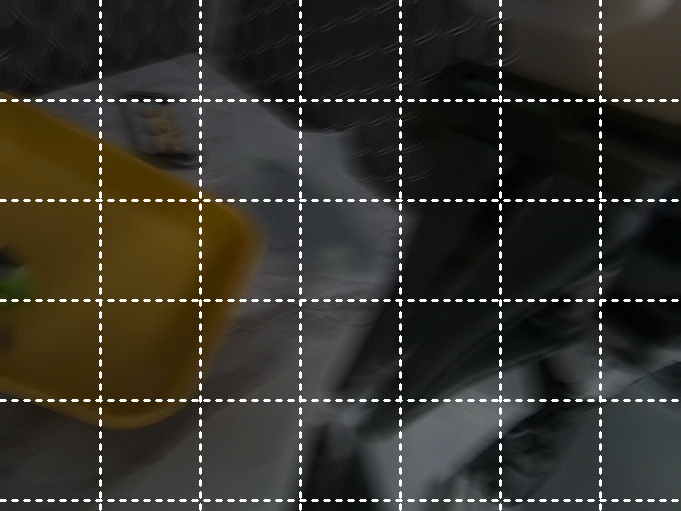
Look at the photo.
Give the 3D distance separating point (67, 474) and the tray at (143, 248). 8.7 inches.
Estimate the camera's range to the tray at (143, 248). 17.2 inches.
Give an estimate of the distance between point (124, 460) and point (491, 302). 14.1 inches.
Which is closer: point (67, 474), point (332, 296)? Point (67, 474).
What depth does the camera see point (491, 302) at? 3.9 inches.
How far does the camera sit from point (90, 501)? 11.9 inches.
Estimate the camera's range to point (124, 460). 12.8 inches.
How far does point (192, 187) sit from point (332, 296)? 9.0 inches.
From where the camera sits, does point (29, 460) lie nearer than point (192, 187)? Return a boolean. True
